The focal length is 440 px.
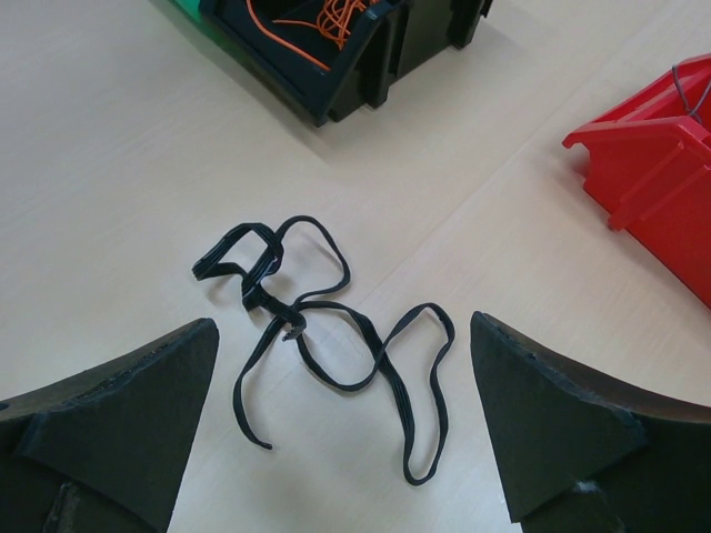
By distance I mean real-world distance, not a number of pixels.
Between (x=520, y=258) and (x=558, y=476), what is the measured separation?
187 mm

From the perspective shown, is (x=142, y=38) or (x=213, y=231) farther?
(x=142, y=38)

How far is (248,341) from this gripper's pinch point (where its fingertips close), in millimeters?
96

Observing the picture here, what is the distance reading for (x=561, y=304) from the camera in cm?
24.6

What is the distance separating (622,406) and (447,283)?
0.177 meters

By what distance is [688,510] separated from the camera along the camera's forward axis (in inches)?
2.20

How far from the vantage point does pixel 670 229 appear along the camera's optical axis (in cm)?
23.9

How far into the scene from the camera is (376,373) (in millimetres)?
225

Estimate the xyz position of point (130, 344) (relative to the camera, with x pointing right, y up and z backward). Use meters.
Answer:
(-0.117, -0.039, -0.224)

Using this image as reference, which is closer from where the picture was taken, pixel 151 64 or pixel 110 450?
pixel 110 450

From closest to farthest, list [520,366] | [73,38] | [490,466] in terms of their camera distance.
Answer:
1. [520,366]
2. [490,466]
3. [73,38]

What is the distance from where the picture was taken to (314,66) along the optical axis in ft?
0.818

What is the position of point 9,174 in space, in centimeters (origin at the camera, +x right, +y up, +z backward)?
(-21.0, 5.7, -26.1)

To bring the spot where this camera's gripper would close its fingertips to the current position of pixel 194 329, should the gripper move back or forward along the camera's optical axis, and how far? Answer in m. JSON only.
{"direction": "back", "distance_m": 0.020}

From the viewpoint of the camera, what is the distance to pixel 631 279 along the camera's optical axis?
0.255 m

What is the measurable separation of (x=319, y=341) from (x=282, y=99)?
0.169 metres

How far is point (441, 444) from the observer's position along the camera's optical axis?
0.210 m

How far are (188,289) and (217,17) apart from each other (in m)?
0.172

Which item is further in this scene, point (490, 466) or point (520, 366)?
point (490, 466)

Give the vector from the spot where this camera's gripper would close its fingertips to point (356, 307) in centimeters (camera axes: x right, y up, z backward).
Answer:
(0.4, -0.1, -9.0)

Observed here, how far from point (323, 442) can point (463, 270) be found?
0.120 metres

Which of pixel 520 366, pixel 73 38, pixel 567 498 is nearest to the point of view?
pixel 567 498

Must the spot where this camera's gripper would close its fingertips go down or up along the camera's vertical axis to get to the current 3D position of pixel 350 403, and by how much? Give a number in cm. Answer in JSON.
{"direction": "down", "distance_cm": 4.8}

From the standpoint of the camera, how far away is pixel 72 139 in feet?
0.899

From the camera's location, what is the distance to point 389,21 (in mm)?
233

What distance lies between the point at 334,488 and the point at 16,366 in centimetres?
16.9

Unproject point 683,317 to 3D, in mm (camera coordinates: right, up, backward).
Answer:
(185, -27, -247)
